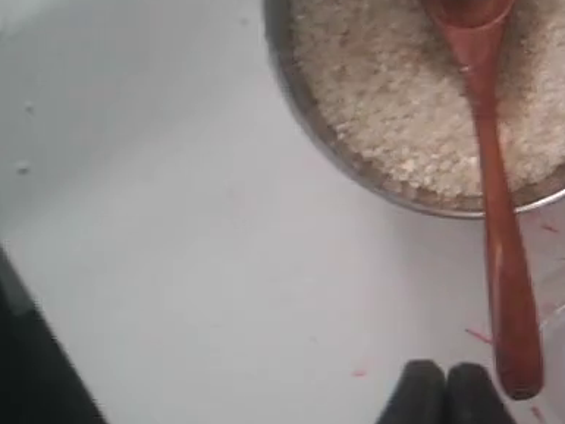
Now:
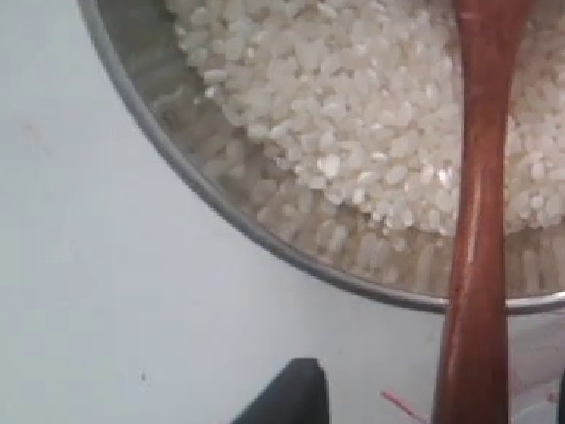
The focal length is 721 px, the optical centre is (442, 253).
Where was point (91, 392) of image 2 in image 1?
[285, 358]
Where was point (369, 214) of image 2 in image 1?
[435, 191]
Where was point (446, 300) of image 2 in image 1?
[483, 213]
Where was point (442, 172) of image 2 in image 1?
[471, 159]
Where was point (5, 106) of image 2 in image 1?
[219, 190]
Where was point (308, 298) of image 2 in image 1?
[409, 275]
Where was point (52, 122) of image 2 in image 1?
[246, 194]
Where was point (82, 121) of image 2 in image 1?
[263, 190]
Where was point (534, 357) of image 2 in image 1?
[560, 290]
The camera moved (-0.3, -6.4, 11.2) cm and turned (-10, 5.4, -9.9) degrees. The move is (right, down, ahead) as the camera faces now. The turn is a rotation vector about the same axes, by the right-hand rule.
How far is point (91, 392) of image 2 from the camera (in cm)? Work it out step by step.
Match in image 1: (285, 358)
Lens distortion: small
With the camera's turn undone = (285, 358) rotated by (10, -5.4, 9.9) degrees = (208, 198)
Parallax in y = 198 - 392 = -194 px
Pixels from centre = 198 - 253 = -55 px
Depth = (focal length · move down - pixels from centre · move ahead) / parallax = (721 · (-6.4) - (-55) · 11.2) / (-194) = (-4614.4 - (-616)) / (-194) = -3998.4 / (-194) = 20.6 cm
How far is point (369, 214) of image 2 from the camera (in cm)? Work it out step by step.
Match in image 1: (435, 191)
Lens distortion: small
With the camera's turn undone = (435, 191) rotated by (10, -5.4, 9.9) degrees = (388, 55)
Parallax in y = 55 - 214 = -159 px
Pixels from centre = 55 - 253 = -198 px
Depth = (focal length · move down - pixels from centre · move ahead) / parallax = (721 · (-6.4) - (-198) · 11.2) / (-159) = (-4614.4 - (-2217.6)) / (-159) = -2396.8 / (-159) = 15.1 cm
